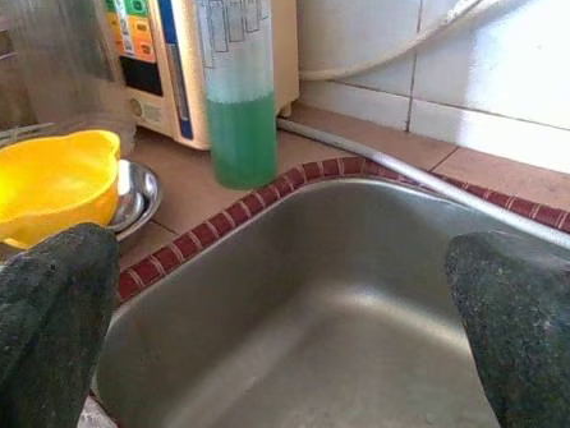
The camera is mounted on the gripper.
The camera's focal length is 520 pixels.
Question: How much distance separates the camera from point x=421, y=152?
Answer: The camera is 49.3 cm from point x=421, y=152.

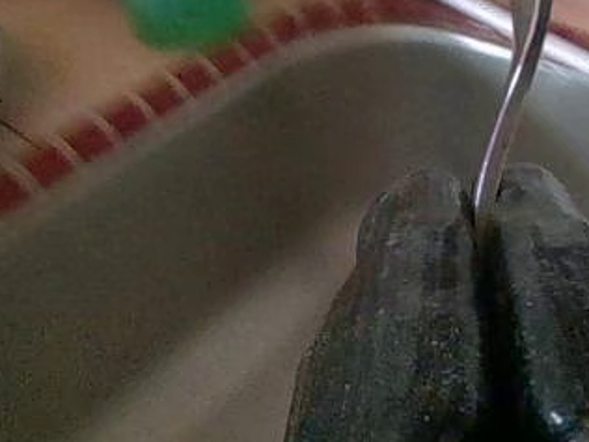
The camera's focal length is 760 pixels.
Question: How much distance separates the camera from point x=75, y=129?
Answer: The camera is 32.0 cm from point x=75, y=129.

